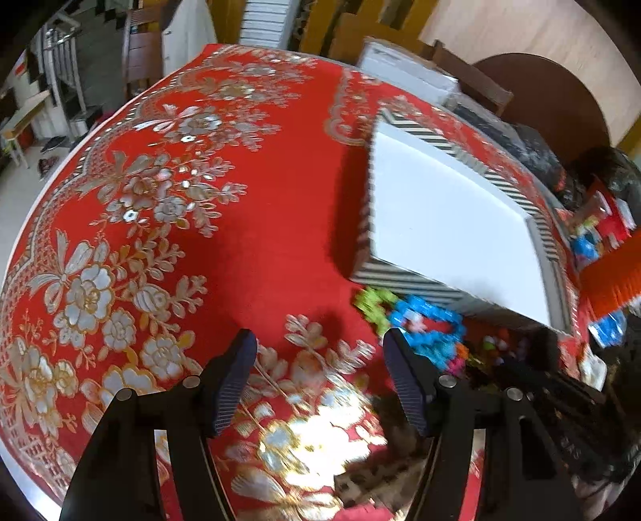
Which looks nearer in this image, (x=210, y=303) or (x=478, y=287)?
(x=210, y=303)

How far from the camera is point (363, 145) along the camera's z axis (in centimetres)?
25.8

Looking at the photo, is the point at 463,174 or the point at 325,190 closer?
the point at 325,190

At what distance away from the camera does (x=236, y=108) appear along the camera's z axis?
23.8cm

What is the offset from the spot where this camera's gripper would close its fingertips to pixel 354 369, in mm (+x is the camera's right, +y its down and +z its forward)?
(22, 29, 16)

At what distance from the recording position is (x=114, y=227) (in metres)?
0.140

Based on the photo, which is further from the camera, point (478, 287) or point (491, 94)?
point (491, 94)

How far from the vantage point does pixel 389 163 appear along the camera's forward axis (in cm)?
24.9

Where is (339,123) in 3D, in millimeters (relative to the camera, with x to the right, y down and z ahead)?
(23, -183, 270)

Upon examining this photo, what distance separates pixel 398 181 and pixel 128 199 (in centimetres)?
25.8

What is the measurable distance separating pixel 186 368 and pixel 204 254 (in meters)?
0.076

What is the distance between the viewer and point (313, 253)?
176 millimetres

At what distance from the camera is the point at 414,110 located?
0.374m

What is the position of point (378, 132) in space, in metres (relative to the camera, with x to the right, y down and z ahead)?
(0.073, -0.173, 0.273)

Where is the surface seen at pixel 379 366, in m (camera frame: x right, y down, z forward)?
(0.039, 0.064, 0.151)

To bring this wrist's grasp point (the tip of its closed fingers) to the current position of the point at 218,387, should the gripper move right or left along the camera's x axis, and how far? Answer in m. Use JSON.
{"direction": "left", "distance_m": 0.036}

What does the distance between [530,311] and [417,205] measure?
0.663 ft

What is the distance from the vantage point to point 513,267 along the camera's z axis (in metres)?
0.243

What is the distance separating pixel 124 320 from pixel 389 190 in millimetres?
246

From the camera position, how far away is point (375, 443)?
127 mm

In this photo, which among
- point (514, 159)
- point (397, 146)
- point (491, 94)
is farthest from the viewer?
point (491, 94)

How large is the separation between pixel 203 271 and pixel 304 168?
0.427 ft

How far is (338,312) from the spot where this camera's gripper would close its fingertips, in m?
0.034

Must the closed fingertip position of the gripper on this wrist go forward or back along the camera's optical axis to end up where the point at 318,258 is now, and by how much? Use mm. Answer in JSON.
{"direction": "forward", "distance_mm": 45}

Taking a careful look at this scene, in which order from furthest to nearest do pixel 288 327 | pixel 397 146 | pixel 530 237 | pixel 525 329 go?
pixel 530 237 > pixel 397 146 > pixel 525 329 > pixel 288 327

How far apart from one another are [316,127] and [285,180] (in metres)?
0.104

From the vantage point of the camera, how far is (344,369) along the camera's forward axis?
0.145 metres
